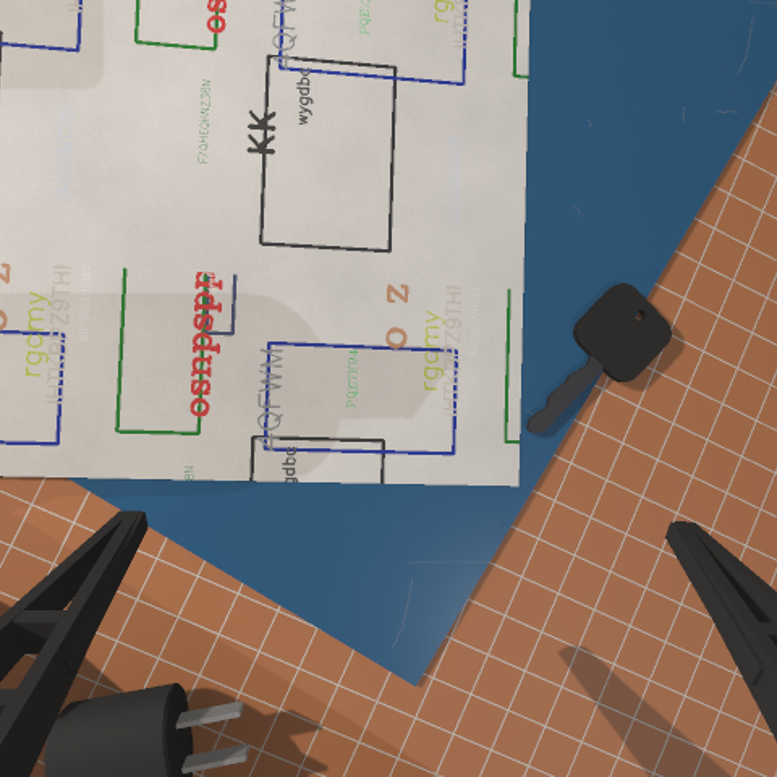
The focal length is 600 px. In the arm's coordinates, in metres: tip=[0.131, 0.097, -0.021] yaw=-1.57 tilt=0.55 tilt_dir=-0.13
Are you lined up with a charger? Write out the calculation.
Charger: at (135, 735)
Going straight down, the gripper lands at: (377, 478)
Error right in the image ≈ -0.066 m
Error up in the image ≈ -0.067 m
Image right, in the arm's axes = (cos(yaw), sin(yaw)) = (cos(-1.57), sin(-1.57)) = (0.001, -1.000)
Image up, in the arm's axes = (-sin(yaw), cos(yaw)) = (1.000, 0.001)
Move = error right × image right + error up × image up = -0.066 × (0.001, -1.000) + (-0.067) × (1.000, 0.001) = (-0.067, 0.066) m
New position = tip + move = (0.131, 0.097) + (-0.067, 0.066) = (0.064, 0.163) m
Length of the move = √((-0.067)² + 0.066²) = 0.094 m
Lined up (within 0.02 m)? 0.094 ≥ 0.02, so no
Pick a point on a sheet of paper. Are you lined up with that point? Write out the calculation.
Sheet of paper: at (198, 238)
Going straight down, the gripper lands at: (377, 478)
Error right in the image ≈ -0.059 m
Error up in the image ≈ 0.076 m
Image right, in the arm's axes = (cos(yaw), sin(yaw)) = (cos(-1.57), sin(-1.57)) = (0.001, -1.000)
Image up, in the arm's axes = (-sin(yaw), cos(yaw)) = (1.000, 0.001)
Move = error right × image right + error up × image up = -0.059 × (0.001, -1.000) + 0.076 × (1.000, 0.001) = (0.076, 0.059) m
New position = tip + move = (0.131, 0.097) + (0.076, 0.059) = (0.207, 0.156) m
Length of the move = √(0.076² + 0.059²) = 0.096 m
Lined up (within 0.02 m)? 0.096 ≥ 0.02, so no
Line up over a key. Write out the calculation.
Key: at (609, 347)
Going straight down, the gripper lands at: (377, 478)
Error right in the image ≈ 0.076 m
Error up in the image ≈ 0.045 m
Image right, in the arm's axes = (cos(yaw), sin(yaw)) = (cos(-1.57), sin(-1.57)) = (0.001, -1.000)
Image up, in the arm's axes = (-sin(yaw), cos(yaw)) = (1.000, 0.001)
Move = error right × image right + error up × image up = 0.076 × (0.001, -1.000) + 0.045 × (1.000, 0.001) = (0.045, -0.076) m
New position = tip + move = (0.131, 0.097) + (0.045, -0.076) = (0.176, 0.021) m
Length of the move = √(0.045² + (-0.076)²) = 0.088 m
Lined up before moving (within 0.02 m)? 0.088 ≥ 0.02, so no
